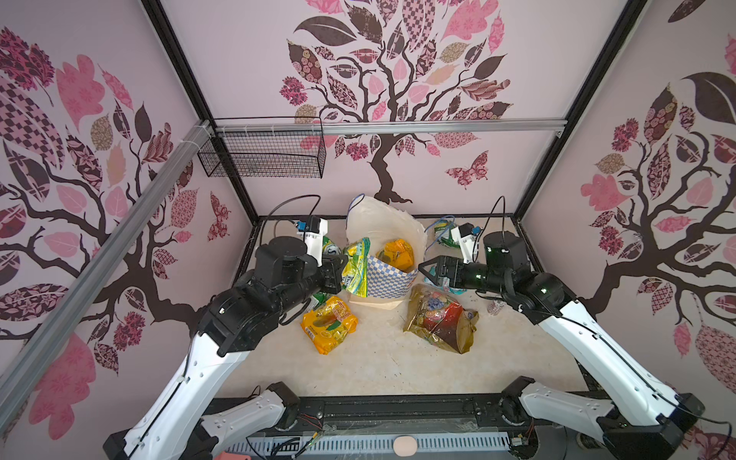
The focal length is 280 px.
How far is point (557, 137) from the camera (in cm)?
96.6
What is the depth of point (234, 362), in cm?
39.5
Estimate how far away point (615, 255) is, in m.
0.78
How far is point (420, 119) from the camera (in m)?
0.95
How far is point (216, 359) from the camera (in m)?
0.37
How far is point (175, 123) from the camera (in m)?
0.76
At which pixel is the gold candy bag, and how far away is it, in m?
(433, 314), 0.877 m
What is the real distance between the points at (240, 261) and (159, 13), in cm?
80.1
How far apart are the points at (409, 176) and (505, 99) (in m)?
0.41
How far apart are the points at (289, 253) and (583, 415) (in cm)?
58.8
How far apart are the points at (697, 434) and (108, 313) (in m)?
1.29
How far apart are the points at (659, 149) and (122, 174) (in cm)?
124.6
